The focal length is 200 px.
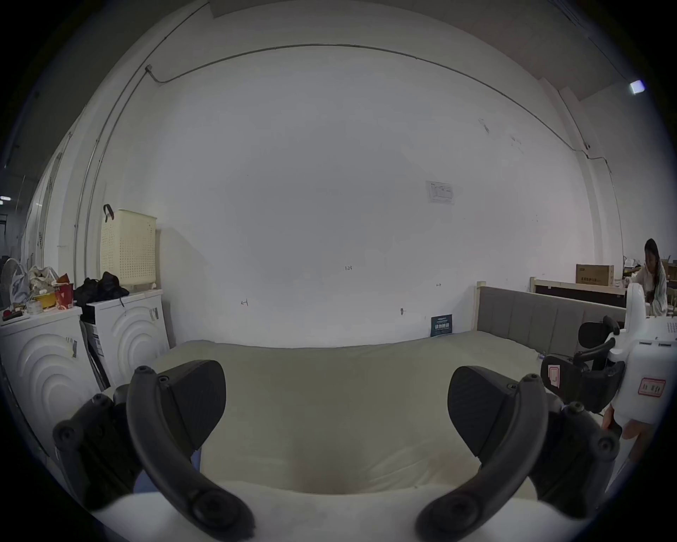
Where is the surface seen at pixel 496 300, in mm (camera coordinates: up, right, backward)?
(-182, 994, -1000)

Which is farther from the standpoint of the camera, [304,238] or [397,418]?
[304,238]

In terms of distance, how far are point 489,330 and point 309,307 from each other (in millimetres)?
1180

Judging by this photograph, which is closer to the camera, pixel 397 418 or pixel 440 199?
pixel 397 418

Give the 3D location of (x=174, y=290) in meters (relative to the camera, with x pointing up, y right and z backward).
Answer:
(-0.131, -1.151, -1.087)

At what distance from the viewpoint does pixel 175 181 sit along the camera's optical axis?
41.30 inches

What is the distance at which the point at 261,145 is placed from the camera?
3.596ft

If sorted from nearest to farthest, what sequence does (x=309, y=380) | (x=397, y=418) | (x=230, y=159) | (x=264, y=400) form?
(x=397, y=418), (x=264, y=400), (x=309, y=380), (x=230, y=159)

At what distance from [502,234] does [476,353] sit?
1072 mm

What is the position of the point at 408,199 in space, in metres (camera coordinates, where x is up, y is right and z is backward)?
(0.472, 0.456, -1.199)

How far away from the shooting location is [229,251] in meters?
1.12

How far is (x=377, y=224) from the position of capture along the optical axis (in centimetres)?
118.7

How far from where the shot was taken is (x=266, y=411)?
530mm

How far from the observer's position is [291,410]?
55.1 cm

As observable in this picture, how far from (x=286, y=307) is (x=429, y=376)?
0.85 meters

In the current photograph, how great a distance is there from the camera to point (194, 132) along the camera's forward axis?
1.03 meters

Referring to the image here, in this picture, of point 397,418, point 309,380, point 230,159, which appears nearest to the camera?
point 397,418

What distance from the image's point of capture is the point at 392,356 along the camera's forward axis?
96.0cm

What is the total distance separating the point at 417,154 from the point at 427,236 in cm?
60.1

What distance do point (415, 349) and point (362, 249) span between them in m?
0.66

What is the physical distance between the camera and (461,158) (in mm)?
1225

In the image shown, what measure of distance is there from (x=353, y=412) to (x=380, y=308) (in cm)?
72.5

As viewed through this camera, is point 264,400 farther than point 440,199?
No
